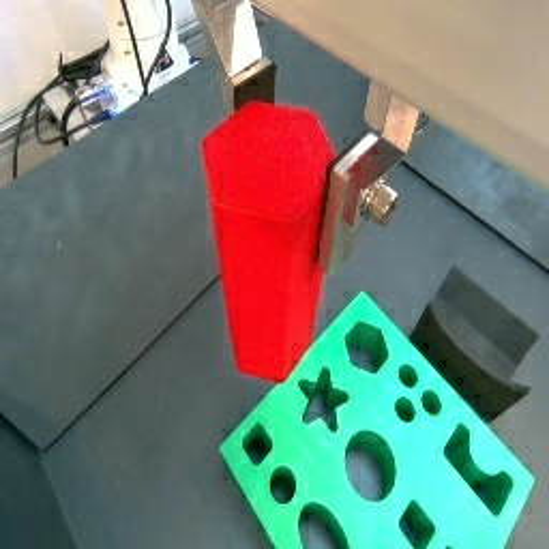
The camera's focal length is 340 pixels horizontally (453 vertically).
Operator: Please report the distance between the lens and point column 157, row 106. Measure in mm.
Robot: It's about 409 mm away.
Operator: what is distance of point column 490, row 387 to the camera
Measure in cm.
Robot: It's about 38.2 cm away.
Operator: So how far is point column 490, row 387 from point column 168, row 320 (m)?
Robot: ~0.402 m
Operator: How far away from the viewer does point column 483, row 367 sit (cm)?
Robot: About 38.0 cm.
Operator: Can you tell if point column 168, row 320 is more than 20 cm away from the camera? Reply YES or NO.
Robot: YES
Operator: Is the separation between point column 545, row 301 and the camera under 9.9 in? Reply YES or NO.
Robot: NO
